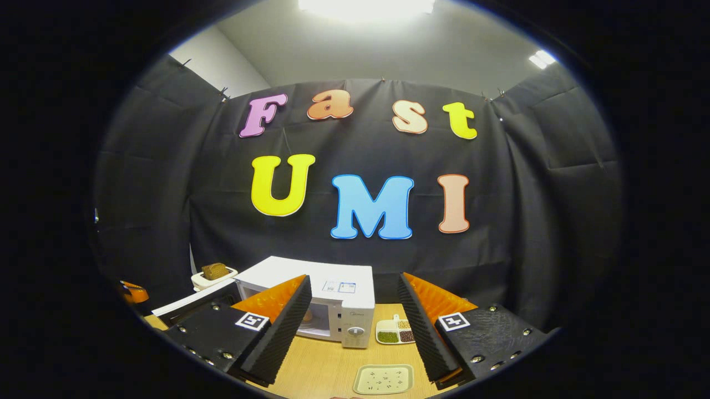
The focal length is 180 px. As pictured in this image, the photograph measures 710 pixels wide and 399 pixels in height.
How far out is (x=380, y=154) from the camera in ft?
2.450

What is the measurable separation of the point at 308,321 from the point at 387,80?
1393 mm

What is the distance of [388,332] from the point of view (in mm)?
457

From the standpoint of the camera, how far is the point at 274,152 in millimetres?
742

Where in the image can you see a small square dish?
[384, 379]

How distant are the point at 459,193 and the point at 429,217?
0.201m

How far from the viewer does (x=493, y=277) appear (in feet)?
2.077

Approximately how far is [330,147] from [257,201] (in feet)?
1.412

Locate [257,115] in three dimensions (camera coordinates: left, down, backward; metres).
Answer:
(0.538, -0.542, -0.743)

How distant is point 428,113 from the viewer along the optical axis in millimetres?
776

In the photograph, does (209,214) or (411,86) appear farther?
(411,86)

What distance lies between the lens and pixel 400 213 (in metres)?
0.719

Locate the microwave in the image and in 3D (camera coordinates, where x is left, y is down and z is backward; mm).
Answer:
[338,288], at (48, 267, -434)

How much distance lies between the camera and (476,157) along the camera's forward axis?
734mm

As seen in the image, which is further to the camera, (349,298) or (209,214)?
(209,214)

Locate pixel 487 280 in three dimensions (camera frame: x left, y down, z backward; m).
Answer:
(-0.677, 0.451, -0.637)

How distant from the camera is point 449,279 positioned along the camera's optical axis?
0.668 metres

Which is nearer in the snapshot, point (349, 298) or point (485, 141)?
point (349, 298)

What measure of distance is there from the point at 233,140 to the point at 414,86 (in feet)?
3.607
